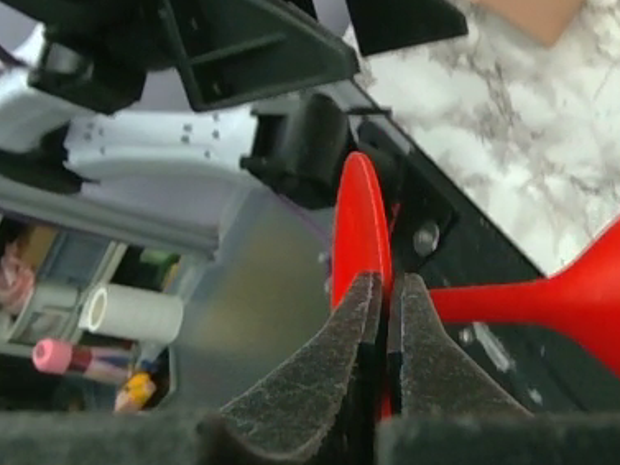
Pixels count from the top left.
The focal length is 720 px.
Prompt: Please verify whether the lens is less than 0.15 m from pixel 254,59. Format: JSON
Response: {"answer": false}

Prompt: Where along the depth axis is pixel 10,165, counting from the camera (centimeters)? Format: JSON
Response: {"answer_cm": 66.6}

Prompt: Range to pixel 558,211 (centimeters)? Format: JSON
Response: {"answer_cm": 50.6}

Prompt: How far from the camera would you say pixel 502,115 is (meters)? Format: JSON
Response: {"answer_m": 0.582}

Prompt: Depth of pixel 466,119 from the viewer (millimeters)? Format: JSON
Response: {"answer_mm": 620}

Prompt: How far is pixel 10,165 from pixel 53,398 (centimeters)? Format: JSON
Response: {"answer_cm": 231.0}

